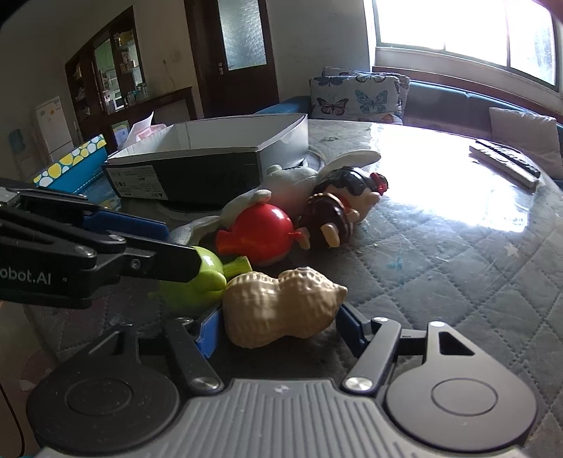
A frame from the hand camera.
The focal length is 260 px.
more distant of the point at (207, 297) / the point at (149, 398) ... The point at (207, 297)
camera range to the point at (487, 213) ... 23.7 cm
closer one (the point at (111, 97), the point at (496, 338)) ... The point at (496, 338)
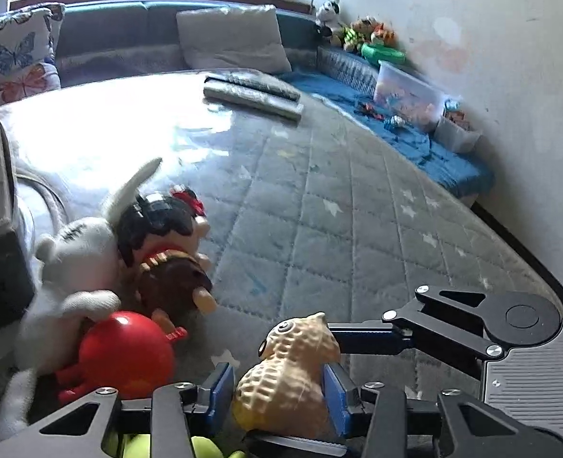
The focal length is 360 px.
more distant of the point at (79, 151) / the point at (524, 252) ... The point at (524, 252)
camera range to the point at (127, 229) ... 20.2 cm
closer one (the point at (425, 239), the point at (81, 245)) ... The point at (81, 245)
